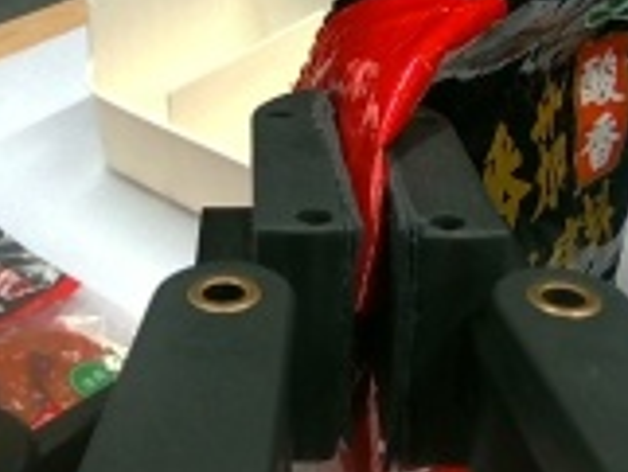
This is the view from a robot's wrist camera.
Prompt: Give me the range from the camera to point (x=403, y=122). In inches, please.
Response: 3.9 in

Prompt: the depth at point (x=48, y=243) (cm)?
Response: 38.0 cm

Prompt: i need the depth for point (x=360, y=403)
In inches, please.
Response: 3.7 in

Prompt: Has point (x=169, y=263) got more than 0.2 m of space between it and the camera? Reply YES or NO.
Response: YES

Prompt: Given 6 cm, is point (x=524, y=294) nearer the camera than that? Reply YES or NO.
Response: NO

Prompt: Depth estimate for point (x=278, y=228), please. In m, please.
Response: 0.082 m

